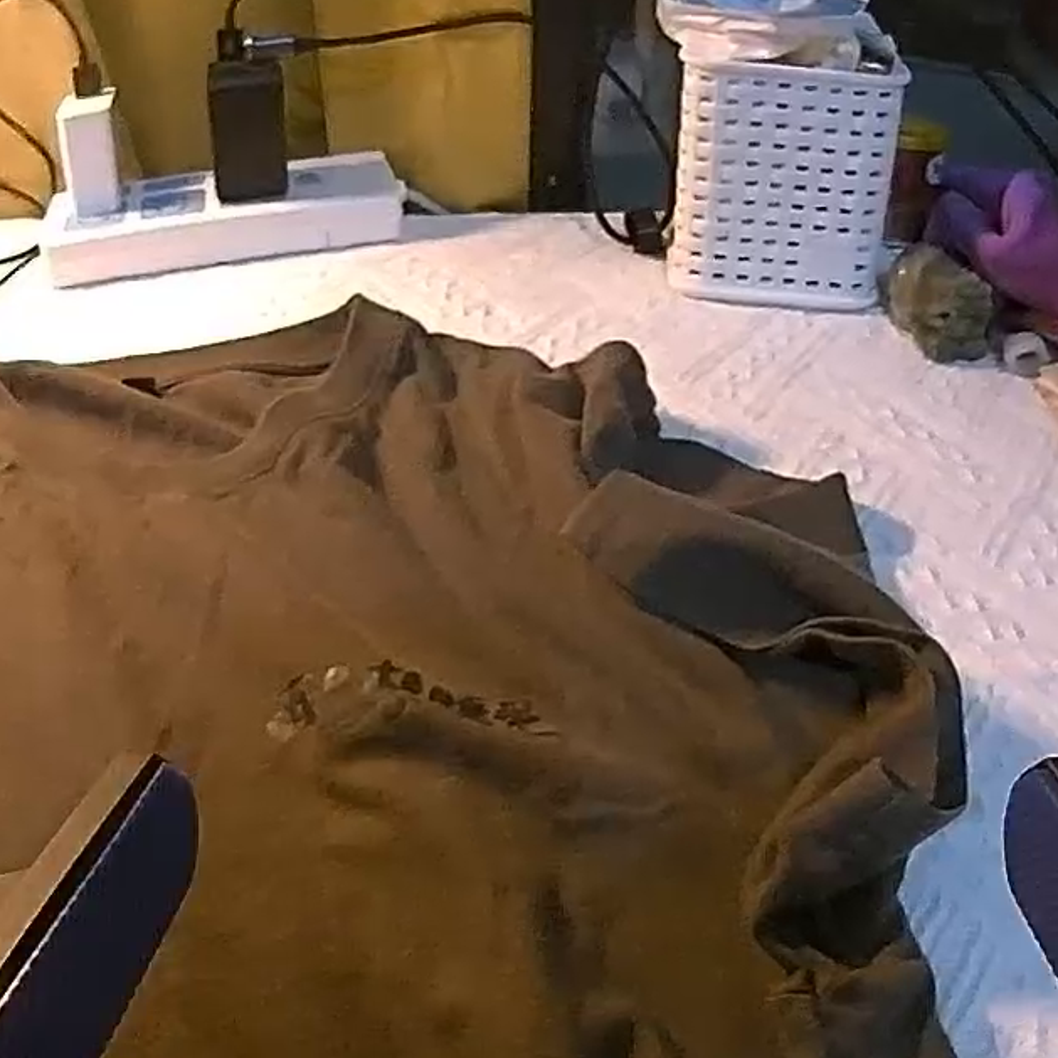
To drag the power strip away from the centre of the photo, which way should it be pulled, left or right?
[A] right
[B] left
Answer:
B
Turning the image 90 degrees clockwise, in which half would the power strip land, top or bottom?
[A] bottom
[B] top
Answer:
B
